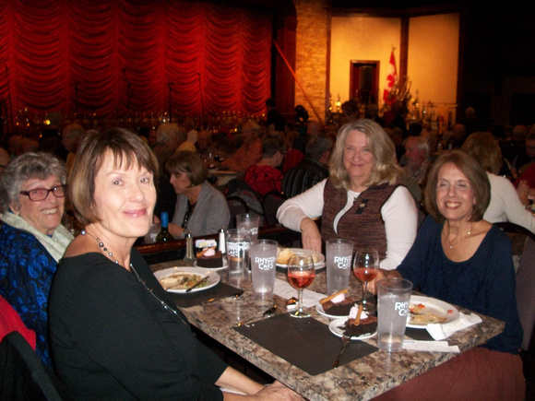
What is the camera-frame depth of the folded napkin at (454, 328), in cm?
167.5
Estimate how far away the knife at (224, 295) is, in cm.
195.6
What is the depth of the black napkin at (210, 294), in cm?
196.7
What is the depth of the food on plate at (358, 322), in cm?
166.3
